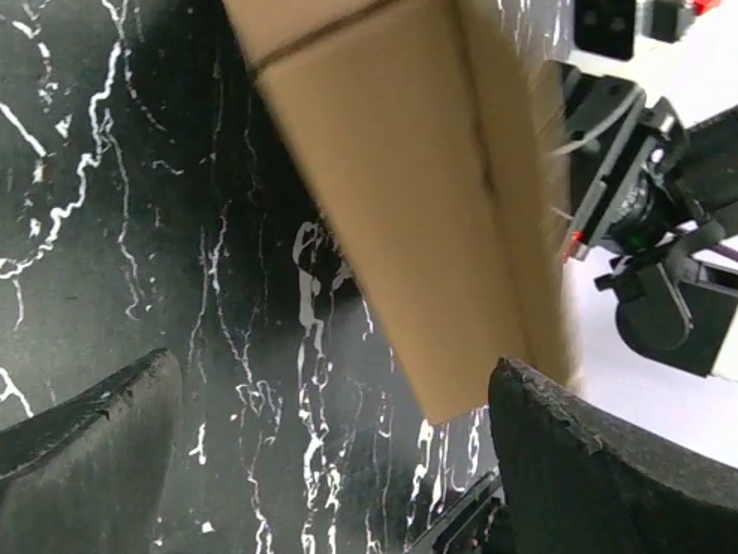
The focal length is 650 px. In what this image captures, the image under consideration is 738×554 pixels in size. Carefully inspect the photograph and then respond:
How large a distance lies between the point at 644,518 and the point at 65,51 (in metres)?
0.177

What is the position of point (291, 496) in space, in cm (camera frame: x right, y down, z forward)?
(-3.6, 10.2, 29.7)

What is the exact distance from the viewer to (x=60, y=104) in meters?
0.175

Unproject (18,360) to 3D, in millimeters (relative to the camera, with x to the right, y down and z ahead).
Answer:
(-95, 23, 170)

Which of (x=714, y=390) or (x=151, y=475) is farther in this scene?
(x=714, y=390)

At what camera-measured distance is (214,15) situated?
0.224m

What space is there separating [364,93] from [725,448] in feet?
2.381

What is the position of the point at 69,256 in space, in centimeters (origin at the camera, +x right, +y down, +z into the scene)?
(-8.6, -0.6, 18.2)

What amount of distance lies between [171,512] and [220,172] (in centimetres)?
12.4

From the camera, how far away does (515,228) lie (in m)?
0.205

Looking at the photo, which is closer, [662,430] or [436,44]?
[436,44]

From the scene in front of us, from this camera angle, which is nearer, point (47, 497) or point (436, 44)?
point (47, 497)

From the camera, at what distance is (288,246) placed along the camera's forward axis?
277mm

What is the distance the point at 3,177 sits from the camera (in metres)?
0.162

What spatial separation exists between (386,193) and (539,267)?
5.3 centimetres

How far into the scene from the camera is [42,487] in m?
0.079

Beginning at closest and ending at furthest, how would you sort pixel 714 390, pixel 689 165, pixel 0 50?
pixel 0 50
pixel 689 165
pixel 714 390

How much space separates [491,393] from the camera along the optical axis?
0.476 feet

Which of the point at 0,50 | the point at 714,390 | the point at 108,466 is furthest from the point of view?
the point at 714,390

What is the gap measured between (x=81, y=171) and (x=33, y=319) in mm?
44

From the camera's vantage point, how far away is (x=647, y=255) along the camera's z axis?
1.394ft

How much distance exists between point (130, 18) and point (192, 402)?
0.130 meters

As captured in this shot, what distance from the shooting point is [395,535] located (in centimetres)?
40.9
